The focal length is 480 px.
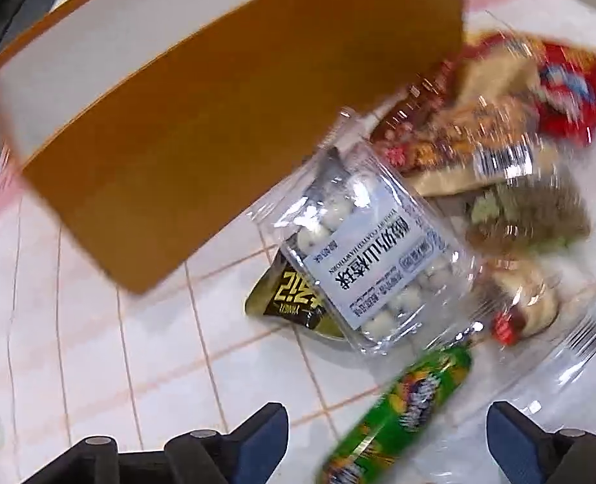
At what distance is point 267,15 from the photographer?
0.723ft

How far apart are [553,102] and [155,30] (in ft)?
1.069

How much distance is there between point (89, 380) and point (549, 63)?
1.109 ft

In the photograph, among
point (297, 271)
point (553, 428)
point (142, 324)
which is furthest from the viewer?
point (142, 324)

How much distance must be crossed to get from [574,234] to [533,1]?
27.8 cm

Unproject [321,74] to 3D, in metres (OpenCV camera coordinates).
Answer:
(0.011, -0.095, 0.265)

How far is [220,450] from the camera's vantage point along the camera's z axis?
104 millimetres

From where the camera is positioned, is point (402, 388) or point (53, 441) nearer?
point (402, 388)

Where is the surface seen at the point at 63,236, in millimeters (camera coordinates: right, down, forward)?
(-175, -8, 328)

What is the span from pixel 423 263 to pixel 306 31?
0.459ft

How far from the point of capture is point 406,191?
19.5 centimetres

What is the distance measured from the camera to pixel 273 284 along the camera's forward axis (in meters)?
0.237

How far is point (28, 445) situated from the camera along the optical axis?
0.240m

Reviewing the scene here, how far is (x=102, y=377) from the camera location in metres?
0.251

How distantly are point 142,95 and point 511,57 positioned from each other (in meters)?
0.209

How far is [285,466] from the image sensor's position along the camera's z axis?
7.77 inches

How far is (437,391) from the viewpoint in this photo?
178mm

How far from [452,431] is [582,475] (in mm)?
123

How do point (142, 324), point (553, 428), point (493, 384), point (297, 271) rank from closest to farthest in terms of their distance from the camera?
point (553, 428) → point (493, 384) → point (297, 271) → point (142, 324)

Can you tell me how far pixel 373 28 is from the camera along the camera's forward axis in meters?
0.266

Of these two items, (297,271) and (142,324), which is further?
(142,324)

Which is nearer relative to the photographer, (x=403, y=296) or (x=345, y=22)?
(x=403, y=296)

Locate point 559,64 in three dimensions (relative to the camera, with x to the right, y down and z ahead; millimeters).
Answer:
(159, -119, 261)
